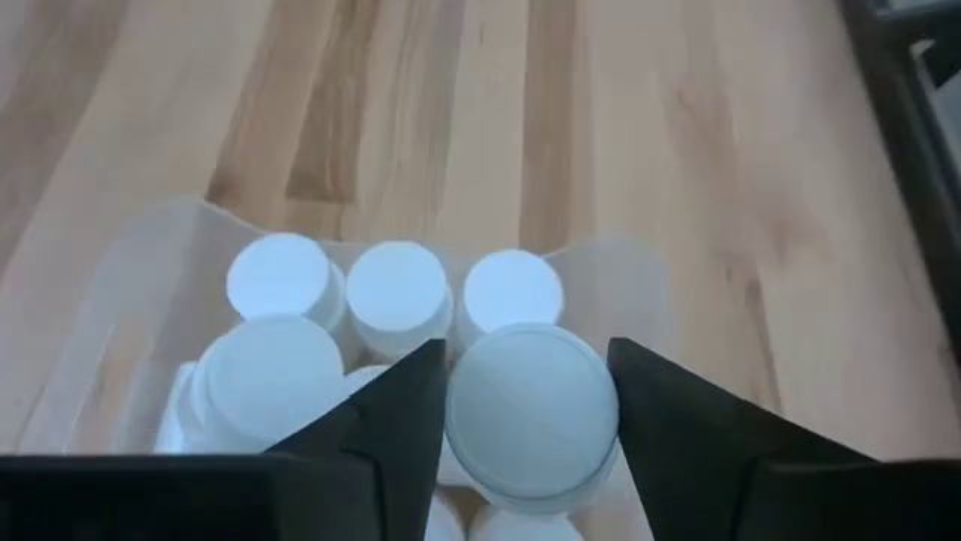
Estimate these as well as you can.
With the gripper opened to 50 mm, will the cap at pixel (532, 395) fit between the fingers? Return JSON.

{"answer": true}

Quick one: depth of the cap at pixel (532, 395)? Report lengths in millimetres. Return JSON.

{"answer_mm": 96}

